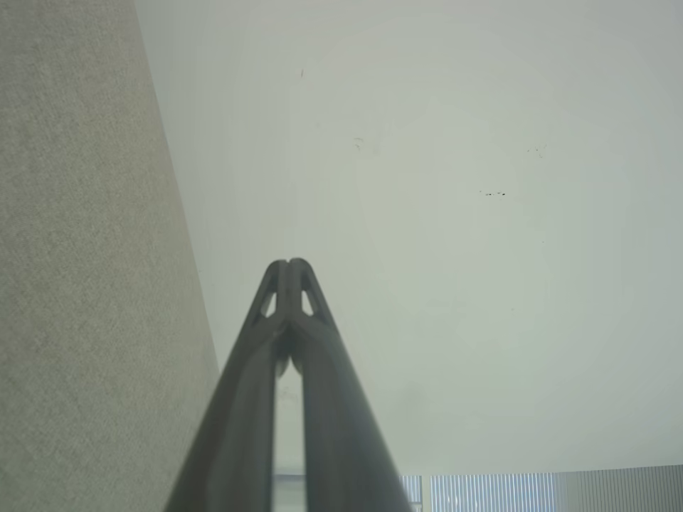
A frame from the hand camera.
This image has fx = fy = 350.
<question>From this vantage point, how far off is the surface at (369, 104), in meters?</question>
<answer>approximately 0.536 m</answer>
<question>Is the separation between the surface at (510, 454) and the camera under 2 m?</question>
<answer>yes</answer>
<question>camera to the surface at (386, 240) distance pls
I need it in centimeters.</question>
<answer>approximately 69.0 cm</answer>
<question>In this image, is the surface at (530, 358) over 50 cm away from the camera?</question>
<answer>yes</answer>
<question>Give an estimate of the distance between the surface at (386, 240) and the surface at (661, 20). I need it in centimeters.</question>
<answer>approximately 51.9 cm</answer>
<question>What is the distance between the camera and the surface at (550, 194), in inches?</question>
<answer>approximately 26.0 in</answer>
